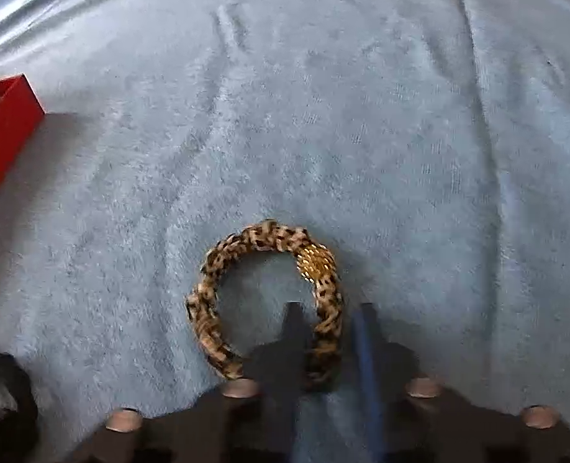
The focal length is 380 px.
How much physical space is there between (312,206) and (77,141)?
0.148 metres

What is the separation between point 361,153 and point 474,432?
0.412 ft

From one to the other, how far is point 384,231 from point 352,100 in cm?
7.8

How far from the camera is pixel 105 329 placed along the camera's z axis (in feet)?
0.438

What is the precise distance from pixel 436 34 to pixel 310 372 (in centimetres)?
21.6

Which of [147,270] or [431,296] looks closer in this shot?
[431,296]

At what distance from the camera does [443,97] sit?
0.576ft

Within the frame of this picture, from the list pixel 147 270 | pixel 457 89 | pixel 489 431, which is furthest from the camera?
pixel 457 89

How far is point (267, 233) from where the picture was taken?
140mm

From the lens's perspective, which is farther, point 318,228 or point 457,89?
point 457,89

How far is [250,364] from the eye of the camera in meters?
0.093

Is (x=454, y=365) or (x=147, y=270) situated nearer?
(x=454, y=365)

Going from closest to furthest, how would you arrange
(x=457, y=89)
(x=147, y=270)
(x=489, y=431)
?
(x=489, y=431)
(x=147, y=270)
(x=457, y=89)

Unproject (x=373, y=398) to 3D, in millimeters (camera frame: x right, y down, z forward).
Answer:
(19, 39, 80)

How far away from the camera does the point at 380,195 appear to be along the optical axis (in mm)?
150

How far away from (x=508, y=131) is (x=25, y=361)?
24.6 cm

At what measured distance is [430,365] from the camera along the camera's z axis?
4.42 inches

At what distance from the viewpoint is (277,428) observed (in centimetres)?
7.3

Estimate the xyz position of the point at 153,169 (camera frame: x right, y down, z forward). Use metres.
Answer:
(-0.064, -0.029, 0.175)

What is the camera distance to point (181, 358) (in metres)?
0.125

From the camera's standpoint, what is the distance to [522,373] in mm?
103

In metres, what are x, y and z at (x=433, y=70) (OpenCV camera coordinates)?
(0.082, -0.090, 0.188)

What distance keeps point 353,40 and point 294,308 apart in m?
0.174
